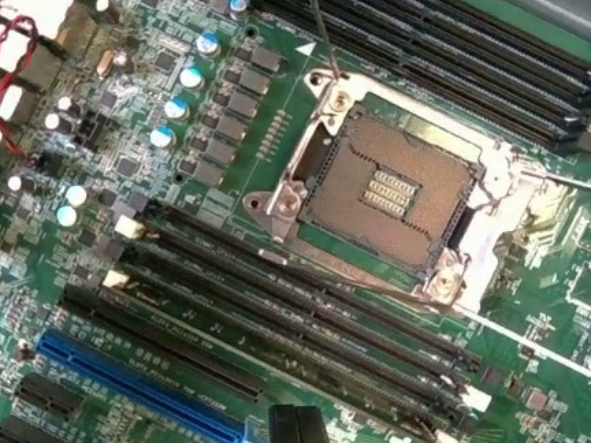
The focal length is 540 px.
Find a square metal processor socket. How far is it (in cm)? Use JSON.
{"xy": [391, 192], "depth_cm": 22.0}
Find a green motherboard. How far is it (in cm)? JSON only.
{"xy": [568, 276], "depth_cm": 21.9}
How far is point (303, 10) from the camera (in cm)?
21.7
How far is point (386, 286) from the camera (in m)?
0.220
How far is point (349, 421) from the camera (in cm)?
22.2
